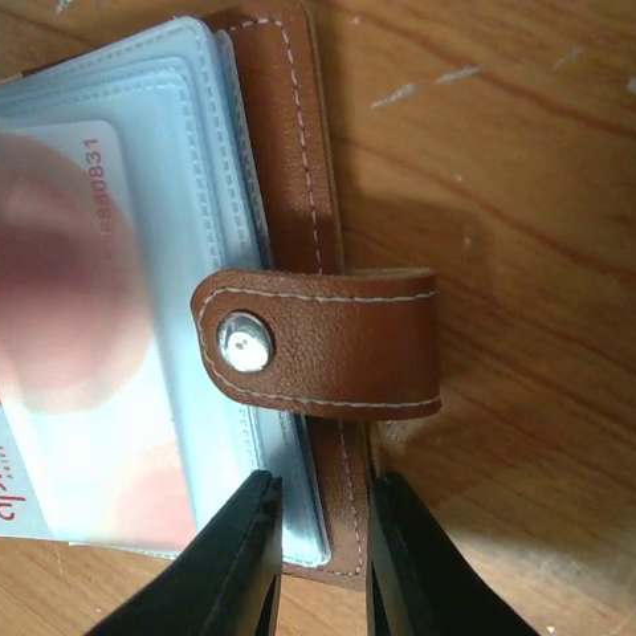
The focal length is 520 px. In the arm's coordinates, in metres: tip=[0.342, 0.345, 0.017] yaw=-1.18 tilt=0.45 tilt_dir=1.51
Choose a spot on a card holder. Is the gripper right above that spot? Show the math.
Card holder: at (284, 106)
Going straight down, the gripper lands at: (330, 492)
Offset right in the image ≈ -0.006 m
Offset up in the image ≈ 0.067 m
Image right, in the arm's axes = (cos(yaw), sin(yaw)) = (cos(-1.18), sin(-1.18)) = (0.381, -0.925)
Image up, in the arm's axes = (-sin(yaw), cos(yaw)) = (0.925, 0.381)
Move = offset right · image right + offset up · image up = -0.006 · (0.381, -0.925) + 0.067 · (0.925, 0.381) = (0.060, 0.031) m
New position = tip + move = (0.342, 0.345) + (0.060, 0.031) = (0.402, 0.376) m
Length of the move = √(0.060² + 0.031²) = 0.068 m
Lined up (within 0.02 m)? 0.068 ≥ 0.02, so no
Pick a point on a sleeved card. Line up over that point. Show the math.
Sleeved card: at (32, 330)
Going straight down, the gripper lands at: (330, 492)
Offset right in the image ≈ -0.052 m
Offset up in the image ≈ 0.030 m
Image right, in the arm's axes = (cos(yaw), sin(yaw)) = (cos(-1.18), sin(-1.18)) = (0.381, -0.925)
Image up, in the arm's axes = (-sin(yaw), cos(yaw)) = (0.925, 0.381)
Move = offset right · image right + offset up · image up = -0.052 · (0.381, -0.925) + 0.030 · (0.925, 0.381) = (0.008, 0.060) m
New position = tip + move = (0.342, 0.345) + (0.008, 0.060) = (0.350, 0.405) m
Length of the move = √(0.008² + 0.060²) = 0.061 m
Lined up to begin with (within 0.02 m)? 0.061 ≥ 0.02, so no
